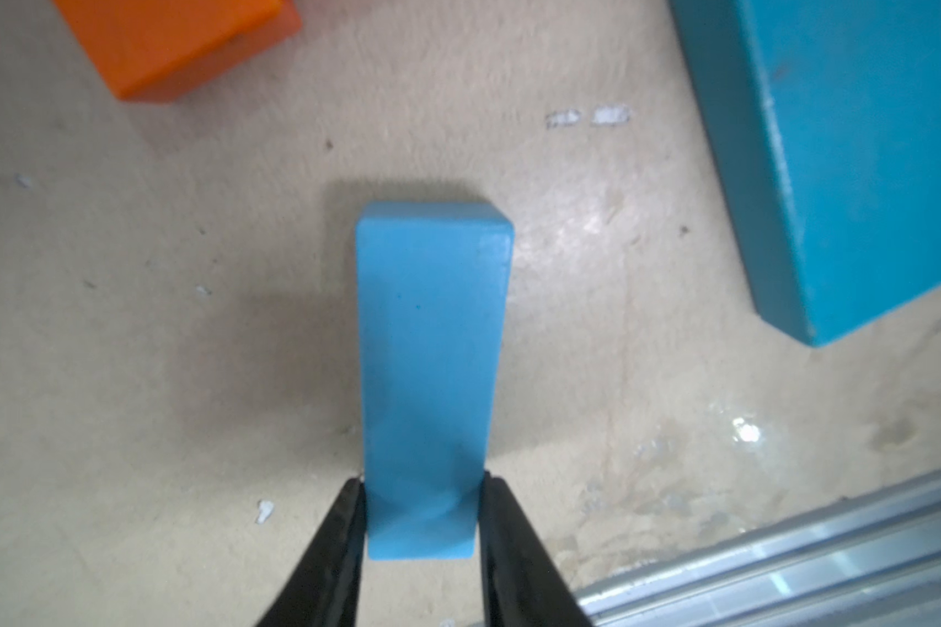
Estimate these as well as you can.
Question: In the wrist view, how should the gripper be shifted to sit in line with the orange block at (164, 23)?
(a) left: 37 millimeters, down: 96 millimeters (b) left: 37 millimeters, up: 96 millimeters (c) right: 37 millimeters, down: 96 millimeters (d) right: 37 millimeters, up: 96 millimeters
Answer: b

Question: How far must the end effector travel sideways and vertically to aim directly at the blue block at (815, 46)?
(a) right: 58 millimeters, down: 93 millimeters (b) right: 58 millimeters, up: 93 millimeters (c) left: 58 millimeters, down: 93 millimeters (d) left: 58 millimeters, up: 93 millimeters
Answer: b

